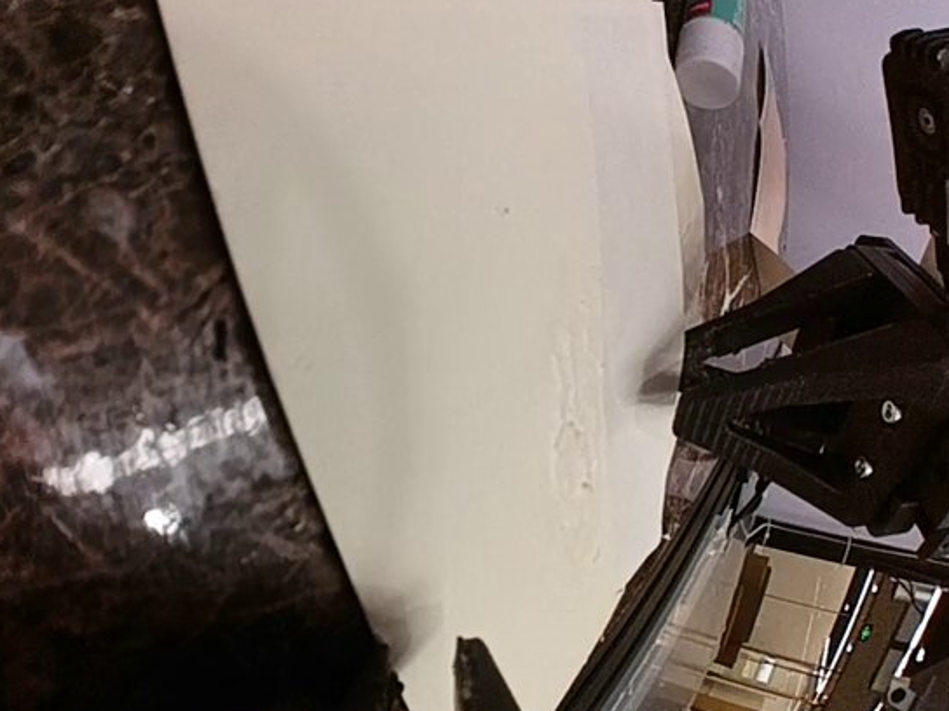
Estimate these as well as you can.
- Quick check: fingertips to the small white bottle, along the approach axis, how far?
- 0.126 m
- Please state the horizontal and vertical adjustment that aligns the gripper's axis with the plain cream sheet at (389, 101).
- 0.006 m to the left, 0.086 m up
- Tell me whether the jaws would still fall short of the plain cream sheet at (389, 101) once pushed 0.04 m along their axis. Yes or no?
- No
- Horizontal and vertical move so the jaws point at the small white bottle?
- 0.095 m to the right, 0.114 m up
